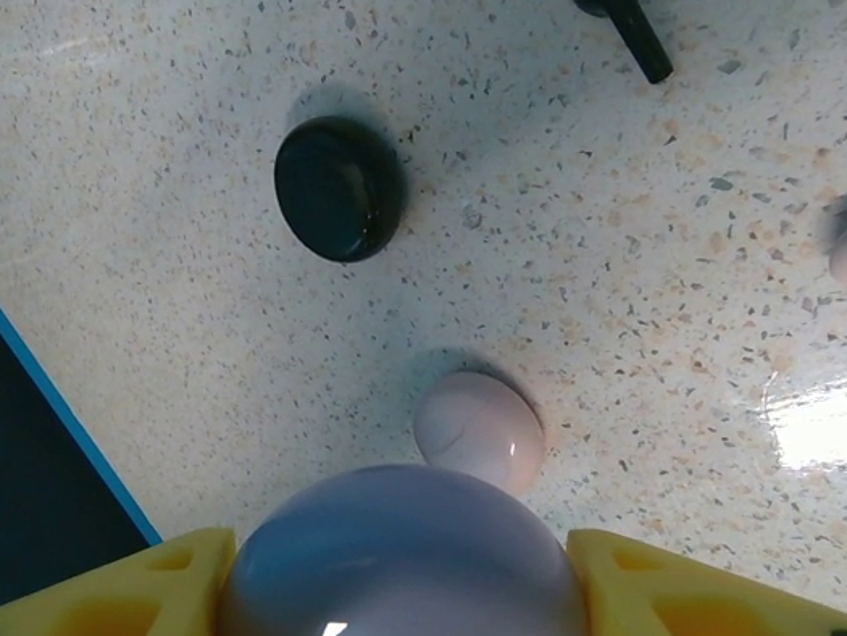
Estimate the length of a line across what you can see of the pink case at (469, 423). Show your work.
Physical size ≈ 4.6 cm
Edge pixels: (418, 404), (544, 451)
Size in pixels = √((544 - 418)² + (451 - 404)²) = 134 px
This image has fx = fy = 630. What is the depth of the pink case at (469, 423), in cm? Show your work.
Depth = focal length · physical size / size in pixels = 630 · 4.6 / 134 = 21.6 cm
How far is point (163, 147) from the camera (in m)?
0.282
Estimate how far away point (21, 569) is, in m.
0.541
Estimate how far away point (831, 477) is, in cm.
16.6
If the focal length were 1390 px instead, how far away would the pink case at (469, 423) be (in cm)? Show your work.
Depth = focal length · physical size / size in pixels = 1390 · 4.6 / 134 = 47.7 cm
